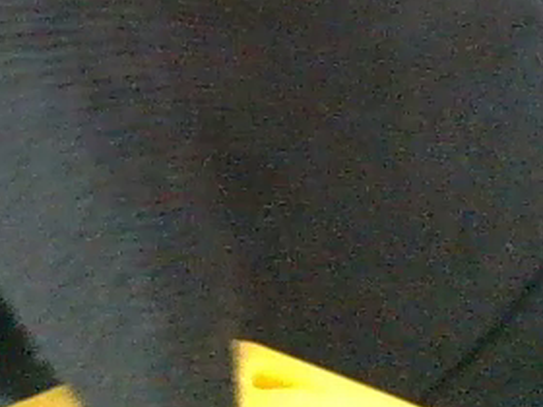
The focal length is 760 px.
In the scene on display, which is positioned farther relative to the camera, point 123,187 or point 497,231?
point 497,231

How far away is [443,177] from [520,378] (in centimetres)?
3.8

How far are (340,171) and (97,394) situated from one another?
0.062 metres

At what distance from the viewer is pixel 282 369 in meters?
0.085

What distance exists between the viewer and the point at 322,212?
10.9cm

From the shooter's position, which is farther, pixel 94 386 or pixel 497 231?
pixel 497 231

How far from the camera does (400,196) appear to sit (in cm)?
11.3

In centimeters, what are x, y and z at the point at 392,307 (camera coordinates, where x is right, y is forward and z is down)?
(1.7, 11.6, 1.5)

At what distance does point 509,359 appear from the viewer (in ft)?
0.419

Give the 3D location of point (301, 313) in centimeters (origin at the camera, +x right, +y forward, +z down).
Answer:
(0.4, 11.1, 1.5)

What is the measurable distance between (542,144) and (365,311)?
0.039 m

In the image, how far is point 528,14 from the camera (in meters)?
0.120

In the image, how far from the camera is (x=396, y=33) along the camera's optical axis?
0.108m

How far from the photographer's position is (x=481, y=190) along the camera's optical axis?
0.118 m

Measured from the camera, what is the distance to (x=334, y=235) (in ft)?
0.364

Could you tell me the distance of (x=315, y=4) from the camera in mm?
100

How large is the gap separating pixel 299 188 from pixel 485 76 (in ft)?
0.114

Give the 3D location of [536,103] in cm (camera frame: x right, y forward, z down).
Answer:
(4.1, 12.2, -1.6)

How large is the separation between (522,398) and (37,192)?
4.10 inches

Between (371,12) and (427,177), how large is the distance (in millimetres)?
26
